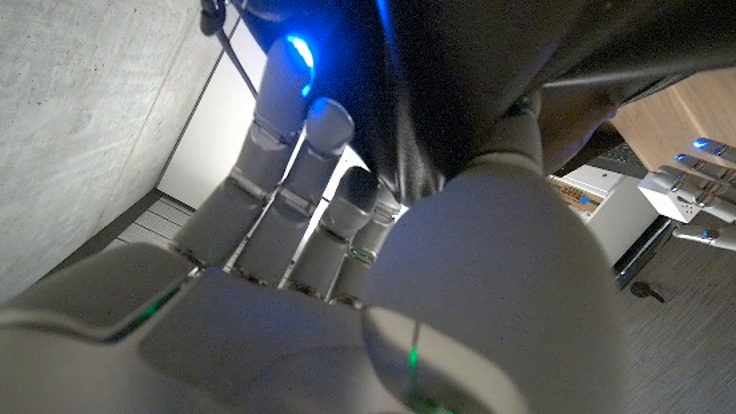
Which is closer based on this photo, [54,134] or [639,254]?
[54,134]

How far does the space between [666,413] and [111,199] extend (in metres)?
3.18

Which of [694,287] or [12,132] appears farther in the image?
[694,287]

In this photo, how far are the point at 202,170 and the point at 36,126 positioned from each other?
165.6 cm

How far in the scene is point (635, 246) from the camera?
2.07 metres

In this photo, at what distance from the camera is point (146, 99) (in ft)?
4.14

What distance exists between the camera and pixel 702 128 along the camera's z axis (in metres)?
0.61

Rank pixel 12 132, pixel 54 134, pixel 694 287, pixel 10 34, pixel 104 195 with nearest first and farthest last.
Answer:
1. pixel 10 34
2. pixel 12 132
3. pixel 54 134
4. pixel 104 195
5. pixel 694 287

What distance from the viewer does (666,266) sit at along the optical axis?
1955 millimetres

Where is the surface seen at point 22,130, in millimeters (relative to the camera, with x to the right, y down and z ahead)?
(-841, -172, 678)

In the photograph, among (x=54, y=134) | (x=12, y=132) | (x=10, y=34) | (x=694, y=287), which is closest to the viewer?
(x=10, y=34)

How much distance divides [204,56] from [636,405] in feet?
10.41

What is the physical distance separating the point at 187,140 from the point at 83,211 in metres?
1.08

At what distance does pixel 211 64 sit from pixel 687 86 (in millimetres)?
2266

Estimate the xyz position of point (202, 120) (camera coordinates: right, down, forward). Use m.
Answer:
(-1.260, -0.599, 2.188)

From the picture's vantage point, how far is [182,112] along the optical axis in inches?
75.46

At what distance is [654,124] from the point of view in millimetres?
687

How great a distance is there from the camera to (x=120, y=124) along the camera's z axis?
1.16 metres

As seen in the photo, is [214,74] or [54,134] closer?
[54,134]

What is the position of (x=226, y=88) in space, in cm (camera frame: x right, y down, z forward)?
(-105.4, -80.4, 215.6)

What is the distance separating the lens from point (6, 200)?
75.1 cm

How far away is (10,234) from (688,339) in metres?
3.10

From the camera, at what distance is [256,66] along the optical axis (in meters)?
2.13
